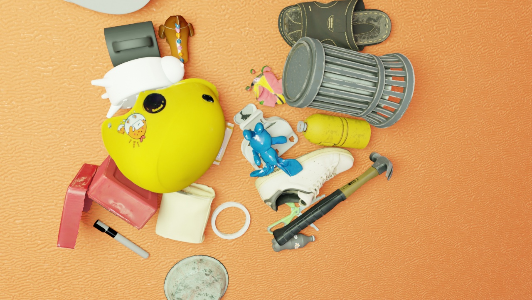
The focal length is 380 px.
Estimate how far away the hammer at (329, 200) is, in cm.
91.3
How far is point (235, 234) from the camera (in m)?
0.903
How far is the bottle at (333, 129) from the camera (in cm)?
88.5
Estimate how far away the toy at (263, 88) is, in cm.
83.6
